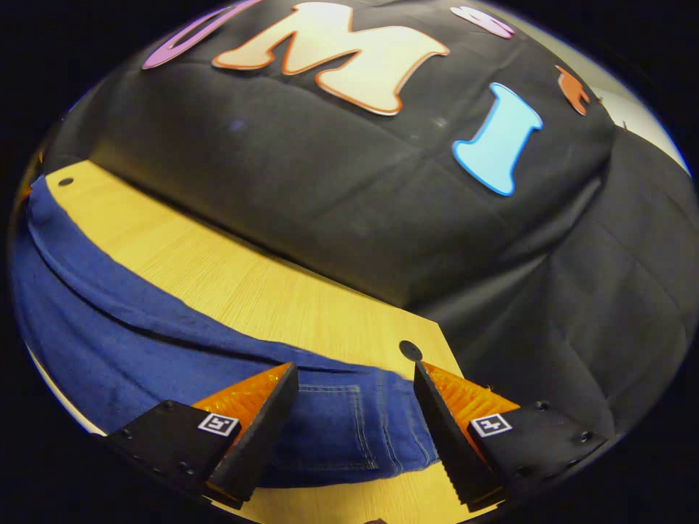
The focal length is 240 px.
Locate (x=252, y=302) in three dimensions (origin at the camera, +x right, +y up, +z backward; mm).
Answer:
(-142, -66, -313)

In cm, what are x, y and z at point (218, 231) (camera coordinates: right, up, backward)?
(-25.8, 7.0, -40.2)

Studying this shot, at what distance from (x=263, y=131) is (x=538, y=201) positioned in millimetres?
603

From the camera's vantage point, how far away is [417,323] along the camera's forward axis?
525 millimetres

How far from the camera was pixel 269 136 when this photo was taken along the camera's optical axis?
29.2 centimetres

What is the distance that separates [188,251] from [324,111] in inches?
12.88

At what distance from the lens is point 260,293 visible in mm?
340

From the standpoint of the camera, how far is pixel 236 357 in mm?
216

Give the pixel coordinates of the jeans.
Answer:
(112,341)

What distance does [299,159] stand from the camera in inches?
12.53

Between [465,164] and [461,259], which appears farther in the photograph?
[461,259]

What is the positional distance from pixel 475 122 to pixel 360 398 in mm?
528

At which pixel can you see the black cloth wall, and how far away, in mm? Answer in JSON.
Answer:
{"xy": [476, 255], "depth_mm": 482}

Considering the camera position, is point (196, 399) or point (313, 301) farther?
point (313, 301)

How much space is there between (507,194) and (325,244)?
396 mm

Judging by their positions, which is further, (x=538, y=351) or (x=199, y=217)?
(x=538, y=351)

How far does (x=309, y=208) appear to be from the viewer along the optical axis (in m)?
0.369

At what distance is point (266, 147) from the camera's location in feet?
0.990

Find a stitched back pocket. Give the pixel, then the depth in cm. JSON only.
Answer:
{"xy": [338, 426], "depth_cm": 18.9}

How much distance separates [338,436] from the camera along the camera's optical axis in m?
0.175
